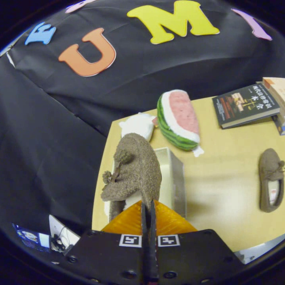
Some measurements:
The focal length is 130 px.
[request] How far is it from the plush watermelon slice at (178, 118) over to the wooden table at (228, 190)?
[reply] 32.6 cm
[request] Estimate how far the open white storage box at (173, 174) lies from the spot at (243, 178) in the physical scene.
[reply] 25.5 cm
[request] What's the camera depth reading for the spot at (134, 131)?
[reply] 54.2 cm
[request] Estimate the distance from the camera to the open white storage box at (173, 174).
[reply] 31.0 cm
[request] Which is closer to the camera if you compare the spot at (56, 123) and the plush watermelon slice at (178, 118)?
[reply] the plush watermelon slice at (178, 118)
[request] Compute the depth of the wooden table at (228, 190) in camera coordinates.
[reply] 31.4 cm
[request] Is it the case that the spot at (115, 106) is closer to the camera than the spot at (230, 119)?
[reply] no
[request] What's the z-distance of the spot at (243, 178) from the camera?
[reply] 30.1 cm
